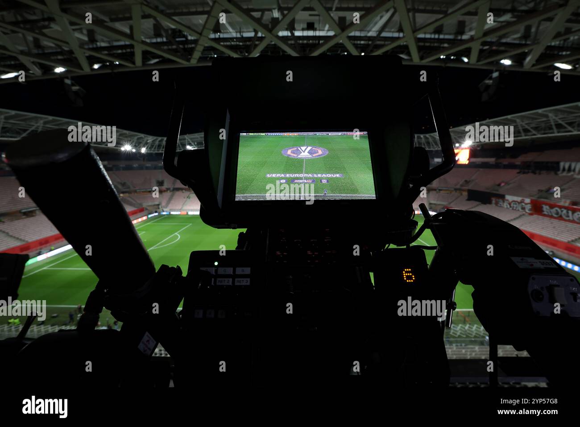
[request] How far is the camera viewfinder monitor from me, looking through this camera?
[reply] 368 mm.
